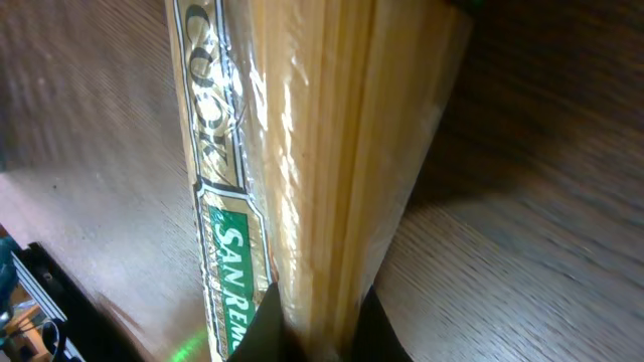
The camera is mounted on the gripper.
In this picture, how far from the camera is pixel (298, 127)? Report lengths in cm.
6.1

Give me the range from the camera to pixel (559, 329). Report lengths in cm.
8.8

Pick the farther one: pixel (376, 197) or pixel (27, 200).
pixel (27, 200)

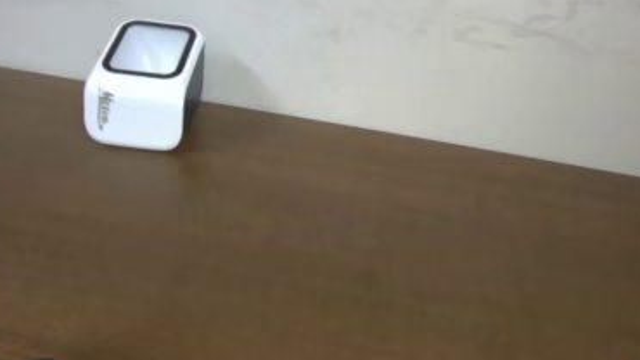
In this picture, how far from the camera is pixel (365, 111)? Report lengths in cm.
62.5

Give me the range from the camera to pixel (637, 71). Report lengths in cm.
55.1

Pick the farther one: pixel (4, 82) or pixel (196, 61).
pixel (4, 82)

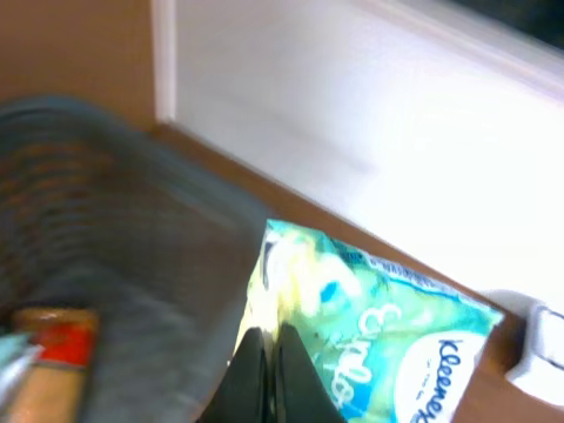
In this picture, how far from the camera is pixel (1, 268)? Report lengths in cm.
42.1

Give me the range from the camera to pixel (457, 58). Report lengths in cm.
49.2

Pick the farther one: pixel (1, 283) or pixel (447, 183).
pixel (447, 183)

